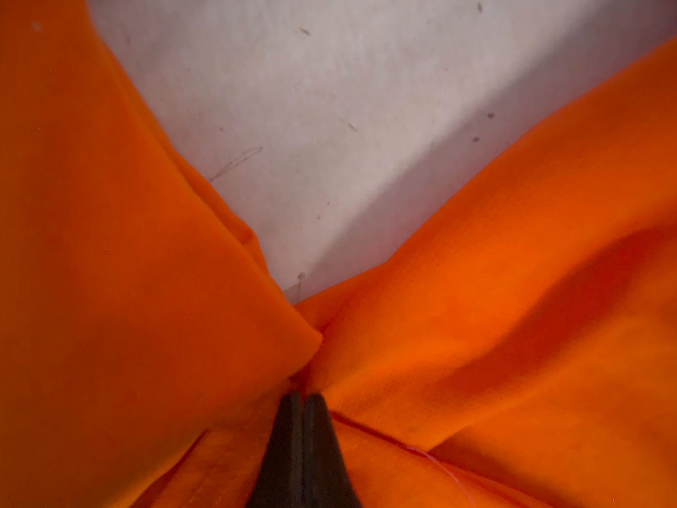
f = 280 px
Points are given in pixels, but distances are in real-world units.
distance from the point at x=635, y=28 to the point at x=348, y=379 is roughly 122mm
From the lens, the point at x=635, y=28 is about 86mm away.
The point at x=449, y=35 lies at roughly 82mm from the camera.
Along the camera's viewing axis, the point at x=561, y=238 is 81mm out.
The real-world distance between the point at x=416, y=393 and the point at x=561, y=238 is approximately 58mm.
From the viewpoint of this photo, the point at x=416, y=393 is 95mm away.
